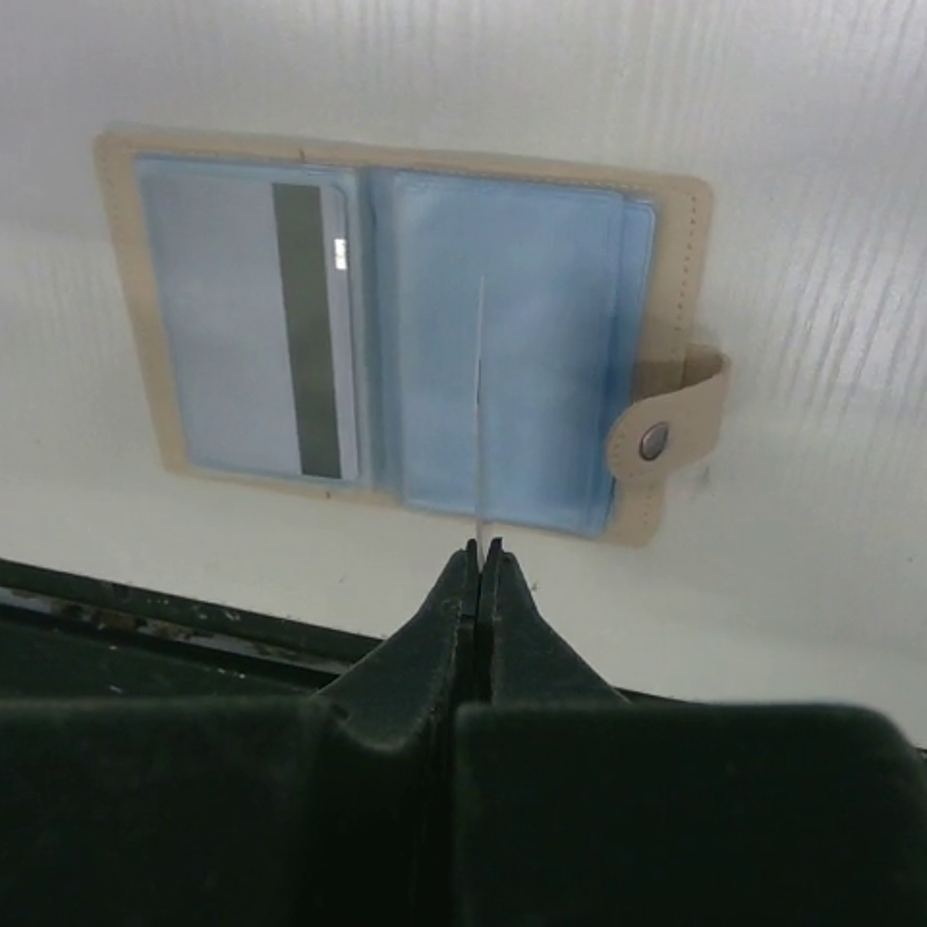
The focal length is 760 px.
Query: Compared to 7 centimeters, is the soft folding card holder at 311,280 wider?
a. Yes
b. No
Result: a. Yes
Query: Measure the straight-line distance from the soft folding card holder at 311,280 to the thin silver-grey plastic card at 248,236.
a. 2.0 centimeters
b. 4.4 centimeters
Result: a. 2.0 centimeters
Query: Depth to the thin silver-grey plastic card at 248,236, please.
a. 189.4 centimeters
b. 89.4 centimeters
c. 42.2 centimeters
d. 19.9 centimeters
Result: d. 19.9 centimeters
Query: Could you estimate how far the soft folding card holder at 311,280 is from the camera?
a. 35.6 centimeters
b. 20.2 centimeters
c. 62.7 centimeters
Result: b. 20.2 centimeters
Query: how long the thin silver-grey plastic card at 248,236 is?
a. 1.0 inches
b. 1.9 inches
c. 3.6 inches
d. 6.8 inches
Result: c. 3.6 inches
